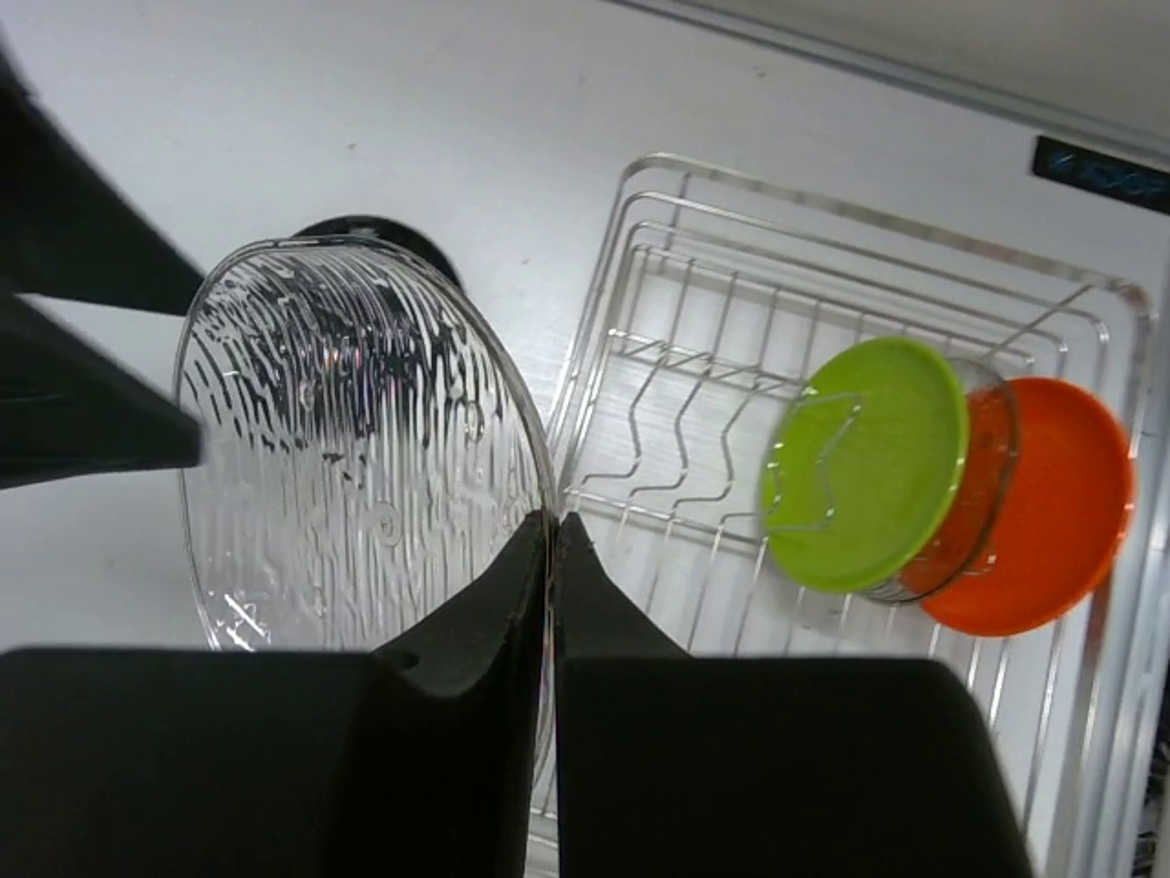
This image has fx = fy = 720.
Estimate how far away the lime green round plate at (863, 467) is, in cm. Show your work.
Actual size: about 14.6 cm
Edges: (806, 583), (924, 346)
Size in the image = sqrt((924 - 806)^2 + (583 - 346)^2) = 265 px
Depth = focal length * actual size / size in the image = 720 * 14.6 / 265 = 39.7 cm
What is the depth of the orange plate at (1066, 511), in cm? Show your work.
Actual size: about 13.4 cm
Edges: (996, 636), (1091, 398)
Size in the image = sqrt((1091 - 996)^2 + (636 - 398)^2) = 256 px
Depth = focal length * actual size / size in the image = 720 * 13.4 / 256 = 37.7 cm
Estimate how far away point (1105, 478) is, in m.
0.354
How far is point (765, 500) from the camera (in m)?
0.466
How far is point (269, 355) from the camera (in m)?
0.197
